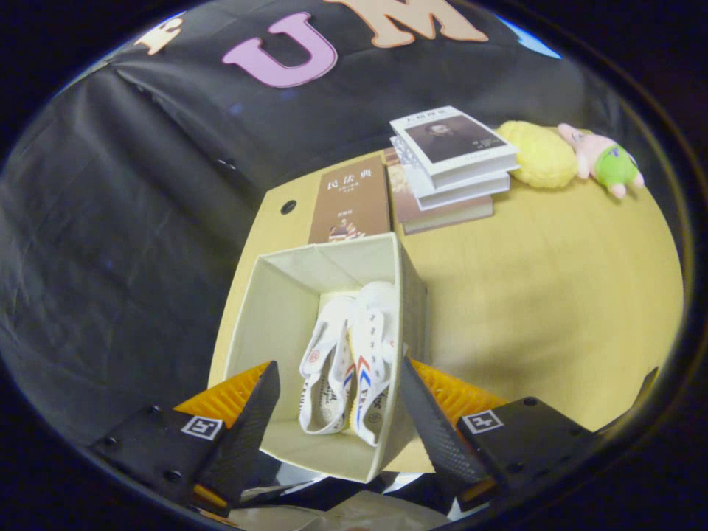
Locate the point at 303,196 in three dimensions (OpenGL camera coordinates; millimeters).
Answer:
(-139, 224, -645)

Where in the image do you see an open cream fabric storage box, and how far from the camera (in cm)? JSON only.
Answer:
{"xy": [280, 309], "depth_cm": 32.5}

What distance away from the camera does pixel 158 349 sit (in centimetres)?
50.7

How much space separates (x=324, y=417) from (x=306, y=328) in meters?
0.161

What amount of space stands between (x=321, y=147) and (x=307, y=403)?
792 millimetres

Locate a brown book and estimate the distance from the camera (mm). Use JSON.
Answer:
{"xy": [350, 199], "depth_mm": 486}

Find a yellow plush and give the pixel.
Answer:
(538, 155)

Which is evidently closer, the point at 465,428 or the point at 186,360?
the point at 465,428

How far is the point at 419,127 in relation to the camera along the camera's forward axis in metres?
0.415

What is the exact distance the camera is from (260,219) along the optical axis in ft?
2.320

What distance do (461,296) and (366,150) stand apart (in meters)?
0.621

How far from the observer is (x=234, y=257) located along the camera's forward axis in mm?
794

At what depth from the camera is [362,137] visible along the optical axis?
667 millimetres

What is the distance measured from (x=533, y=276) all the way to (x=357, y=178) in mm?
420

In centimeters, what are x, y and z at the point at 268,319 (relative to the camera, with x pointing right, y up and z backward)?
(-11.4, -8.3, -30.2)

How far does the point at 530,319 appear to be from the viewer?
0.881ft

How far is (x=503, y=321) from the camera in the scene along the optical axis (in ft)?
0.946

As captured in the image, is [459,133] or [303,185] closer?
[459,133]

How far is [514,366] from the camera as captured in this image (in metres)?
0.250

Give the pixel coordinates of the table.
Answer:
[549,296]

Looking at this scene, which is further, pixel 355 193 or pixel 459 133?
pixel 355 193
